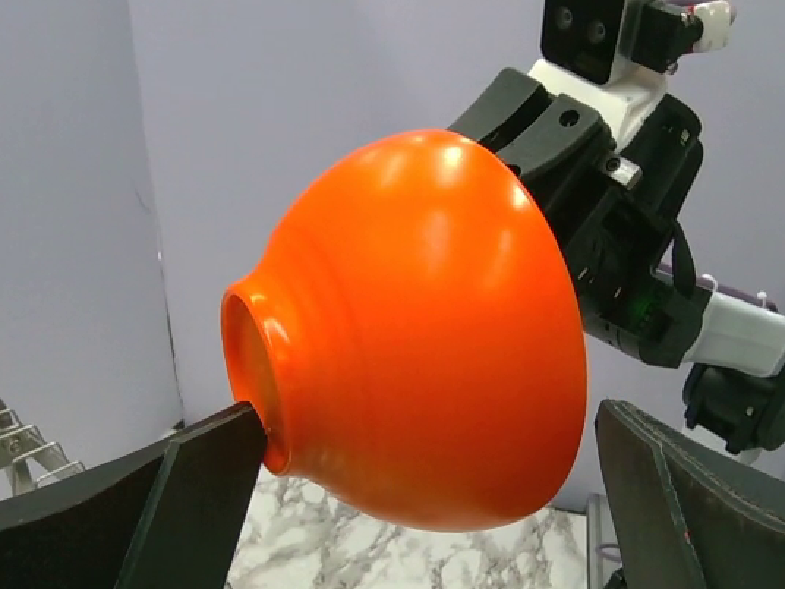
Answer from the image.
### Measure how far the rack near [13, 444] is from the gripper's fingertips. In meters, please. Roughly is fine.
0.40

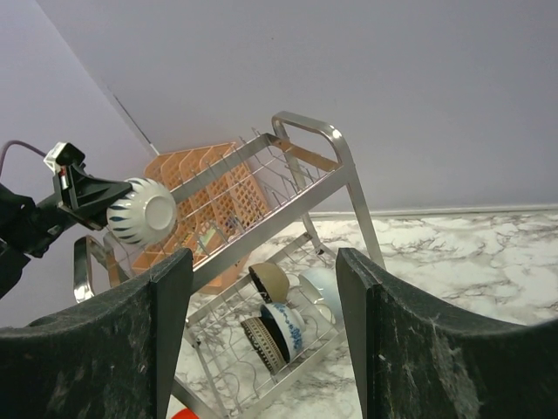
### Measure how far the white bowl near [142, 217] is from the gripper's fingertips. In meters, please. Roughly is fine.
0.41

